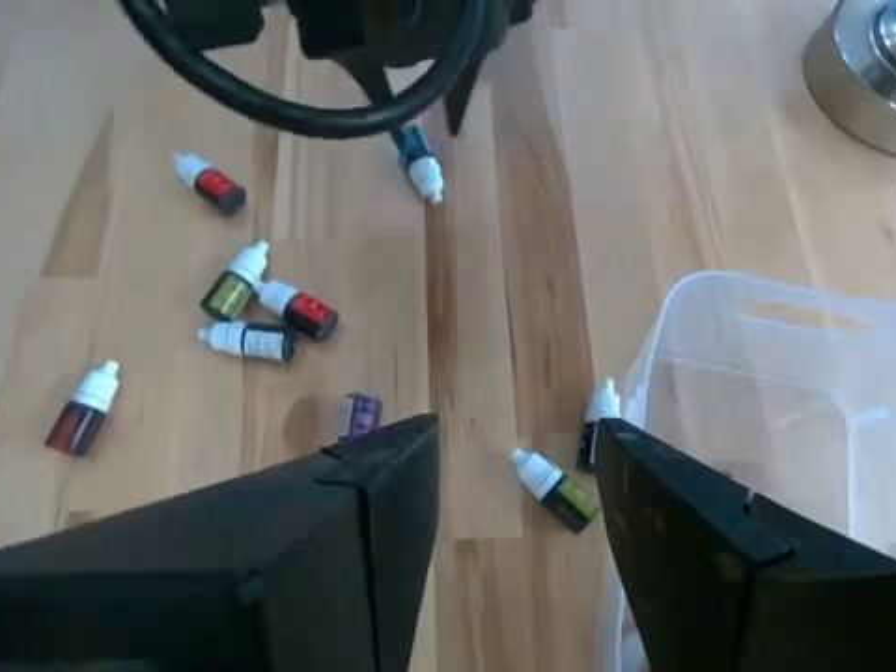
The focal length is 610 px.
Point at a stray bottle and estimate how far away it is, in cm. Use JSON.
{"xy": [559, 493], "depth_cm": 28.2}
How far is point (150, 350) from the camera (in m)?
0.316
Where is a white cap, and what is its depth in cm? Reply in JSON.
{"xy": [98, 389], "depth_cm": 29.4}
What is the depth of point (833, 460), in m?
0.307
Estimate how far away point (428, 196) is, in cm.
35.1
